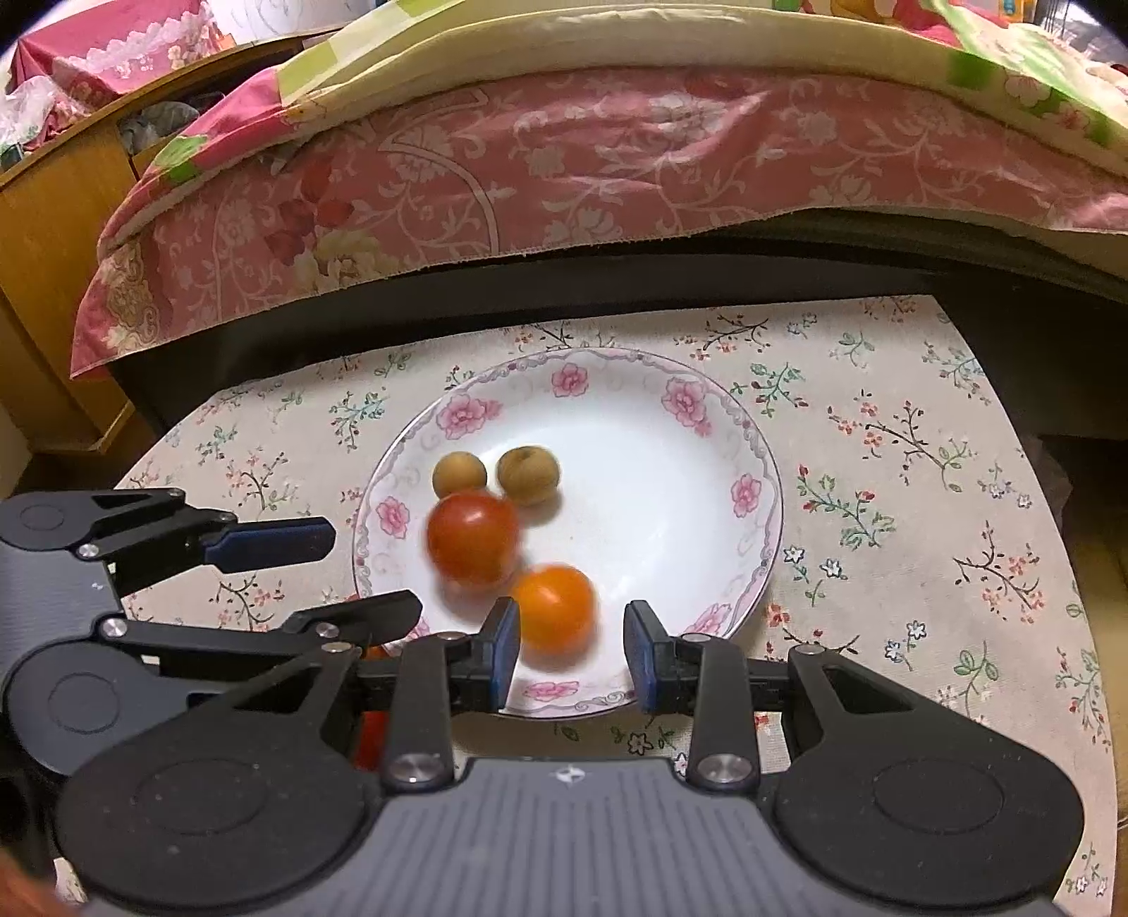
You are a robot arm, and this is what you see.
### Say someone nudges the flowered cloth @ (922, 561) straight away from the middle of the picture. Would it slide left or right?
right

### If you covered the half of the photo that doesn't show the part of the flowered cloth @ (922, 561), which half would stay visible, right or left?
right

